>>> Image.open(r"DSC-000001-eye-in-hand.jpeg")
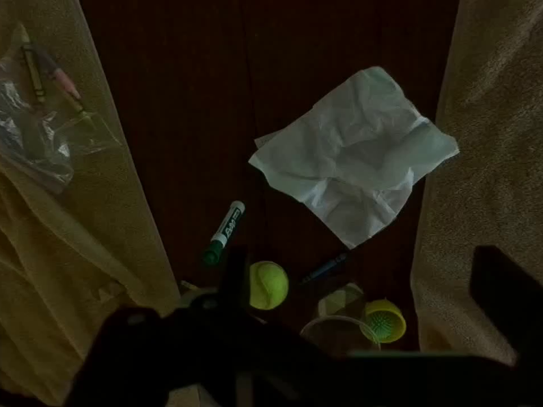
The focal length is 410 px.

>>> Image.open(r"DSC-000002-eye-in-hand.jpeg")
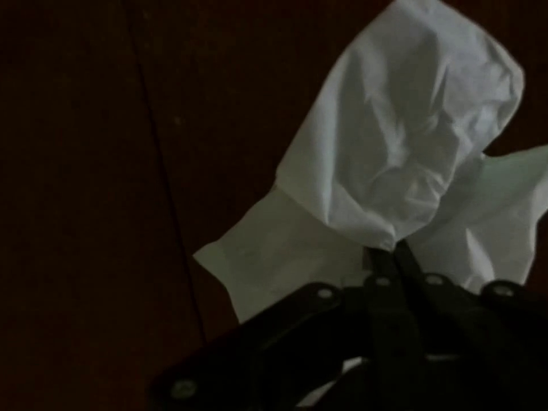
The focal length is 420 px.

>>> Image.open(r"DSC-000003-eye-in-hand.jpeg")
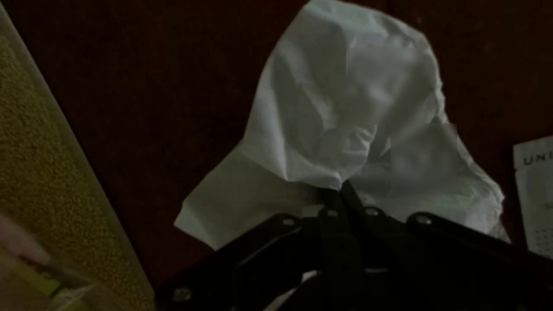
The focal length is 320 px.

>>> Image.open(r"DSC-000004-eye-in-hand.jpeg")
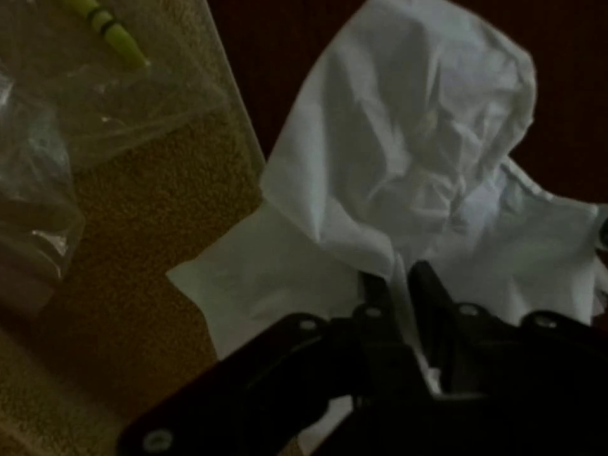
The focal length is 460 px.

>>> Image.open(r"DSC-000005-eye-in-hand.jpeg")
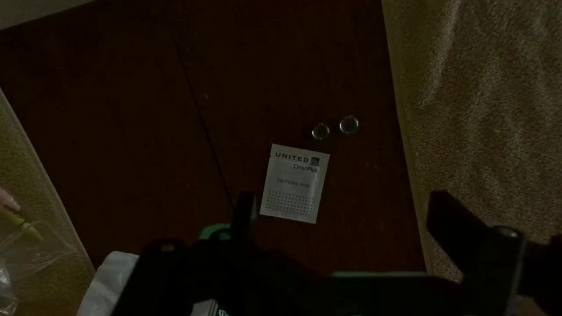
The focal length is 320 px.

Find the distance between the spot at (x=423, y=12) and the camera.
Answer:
334 millimetres
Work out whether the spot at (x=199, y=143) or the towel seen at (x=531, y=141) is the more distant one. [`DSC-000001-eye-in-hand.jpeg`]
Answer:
The spot at (x=199, y=143)
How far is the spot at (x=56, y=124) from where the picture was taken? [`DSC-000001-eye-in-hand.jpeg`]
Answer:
520 millimetres
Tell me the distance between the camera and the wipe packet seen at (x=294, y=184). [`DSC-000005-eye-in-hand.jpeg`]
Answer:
356 millimetres
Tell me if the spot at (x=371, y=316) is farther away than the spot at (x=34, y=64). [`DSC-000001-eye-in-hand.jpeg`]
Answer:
Yes
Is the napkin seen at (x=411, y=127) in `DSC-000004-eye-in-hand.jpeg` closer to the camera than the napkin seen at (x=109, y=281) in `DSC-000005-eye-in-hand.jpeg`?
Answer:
Yes
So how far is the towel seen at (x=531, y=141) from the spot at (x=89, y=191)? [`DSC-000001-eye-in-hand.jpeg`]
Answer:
543 millimetres
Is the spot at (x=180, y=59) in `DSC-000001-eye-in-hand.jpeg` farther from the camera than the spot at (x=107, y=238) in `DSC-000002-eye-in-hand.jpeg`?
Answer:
Yes
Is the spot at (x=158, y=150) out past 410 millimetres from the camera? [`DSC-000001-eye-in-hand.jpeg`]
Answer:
Yes
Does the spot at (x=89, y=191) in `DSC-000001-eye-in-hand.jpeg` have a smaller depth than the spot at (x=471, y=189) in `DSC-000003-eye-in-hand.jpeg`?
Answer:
No
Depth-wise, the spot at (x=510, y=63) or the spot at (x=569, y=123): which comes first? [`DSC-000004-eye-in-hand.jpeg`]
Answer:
The spot at (x=510, y=63)
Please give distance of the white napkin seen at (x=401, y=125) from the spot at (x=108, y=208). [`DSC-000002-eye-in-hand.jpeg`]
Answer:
155 millimetres
